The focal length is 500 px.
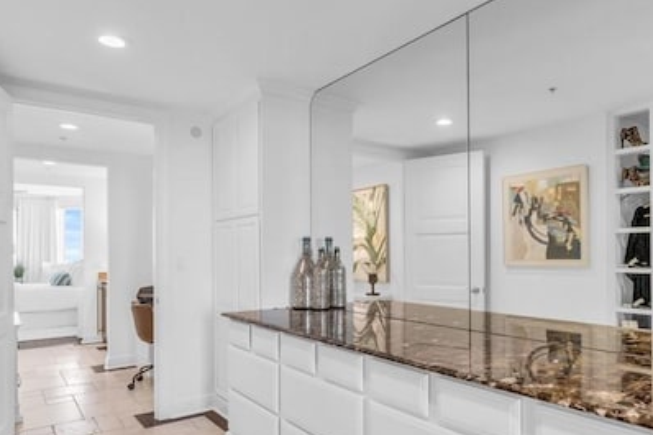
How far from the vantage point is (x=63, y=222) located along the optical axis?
9.79 m

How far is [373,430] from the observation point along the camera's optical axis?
71.1 inches

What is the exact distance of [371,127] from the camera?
2.84m

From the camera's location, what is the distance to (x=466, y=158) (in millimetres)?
2093

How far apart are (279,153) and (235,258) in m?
0.84

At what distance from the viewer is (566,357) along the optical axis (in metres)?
1.46

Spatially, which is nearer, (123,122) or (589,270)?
(589,270)

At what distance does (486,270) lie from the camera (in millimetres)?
1943

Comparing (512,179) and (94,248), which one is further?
(94,248)

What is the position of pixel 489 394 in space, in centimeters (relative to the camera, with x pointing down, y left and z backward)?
(50, -46, -135)

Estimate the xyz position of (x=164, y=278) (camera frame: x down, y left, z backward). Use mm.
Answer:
(464, 1173, -3945)

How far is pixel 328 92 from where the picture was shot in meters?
3.37

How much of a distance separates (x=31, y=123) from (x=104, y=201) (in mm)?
3063

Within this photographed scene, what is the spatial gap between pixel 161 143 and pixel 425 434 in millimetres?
3148

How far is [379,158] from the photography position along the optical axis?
8.72ft

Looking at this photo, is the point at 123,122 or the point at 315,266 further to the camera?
the point at 123,122

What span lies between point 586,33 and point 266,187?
86.2 inches

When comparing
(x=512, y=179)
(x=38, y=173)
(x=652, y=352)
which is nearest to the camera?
(x=652, y=352)

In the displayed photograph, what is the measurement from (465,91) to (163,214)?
2573mm

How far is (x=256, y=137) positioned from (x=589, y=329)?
2.49 m

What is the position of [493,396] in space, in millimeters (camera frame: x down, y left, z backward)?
(504, -469, -1337)

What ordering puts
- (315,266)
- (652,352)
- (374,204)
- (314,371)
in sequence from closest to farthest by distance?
(652,352), (314,371), (374,204), (315,266)

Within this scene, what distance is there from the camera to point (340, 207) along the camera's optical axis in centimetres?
306
